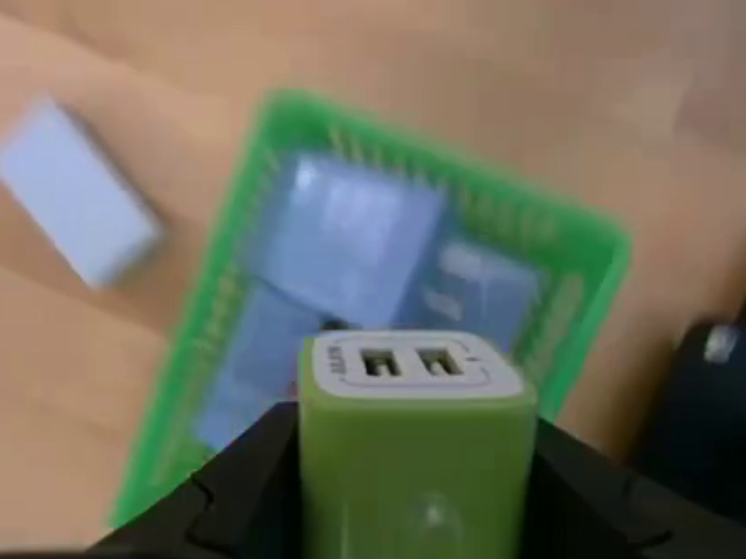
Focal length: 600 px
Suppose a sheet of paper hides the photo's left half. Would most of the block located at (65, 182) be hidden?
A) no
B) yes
B) yes
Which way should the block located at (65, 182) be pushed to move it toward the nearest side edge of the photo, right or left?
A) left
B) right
A) left
